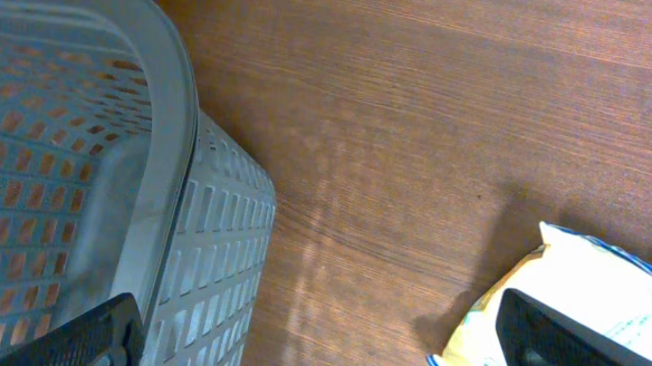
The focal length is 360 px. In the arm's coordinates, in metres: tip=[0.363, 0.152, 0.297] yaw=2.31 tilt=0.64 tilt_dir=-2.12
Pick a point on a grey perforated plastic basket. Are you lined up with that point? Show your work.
Grey perforated plastic basket: pixel (121, 199)
Going straight down, the gripper lands at: (379, 259)
Gap right in the picture ≈ -0.306 m
Gap up in the picture ≈ 0.067 m
Picture right, in the arm's axes = (cos(yaw), sin(yaw)) = (cos(2.31), sin(2.31)) = (-0.674, 0.739)
Picture up, in the arm's axes = (-sin(yaw), cos(yaw)) = (-0.739, -0.674)
Move = gap right · picture right + gap up · picture up = -0.306 · (-0.674, 0.739) + 0.067 · (-0.739, -0.674) = (0.157, -0.271) m
New position = tip + move = (0.363, 0.152) + (0.157, -0.271) = (0.520, -0.119) m
Distance to move = √(0.157² + (-0.271)²) = 0.313 m
Lined up (within 0.02 m)? 0.313 ≥ 0.02, so no
